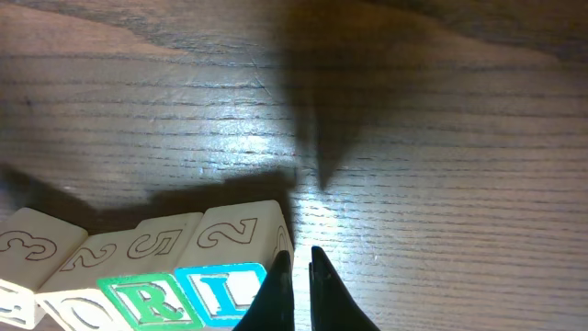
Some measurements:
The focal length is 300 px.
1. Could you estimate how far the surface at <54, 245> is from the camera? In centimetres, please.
Somewhere near 12.0 centimetres.
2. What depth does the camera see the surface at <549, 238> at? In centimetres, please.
Close to 10.8 centimetres.
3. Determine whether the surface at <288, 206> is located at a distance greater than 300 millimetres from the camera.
No.
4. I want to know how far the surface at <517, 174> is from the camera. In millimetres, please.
That's 97 millimetres.
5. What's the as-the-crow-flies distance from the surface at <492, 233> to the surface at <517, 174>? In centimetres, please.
Looks like 2.6 centimetres.
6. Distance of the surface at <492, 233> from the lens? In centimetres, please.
The depth is 10.9 centimetres.
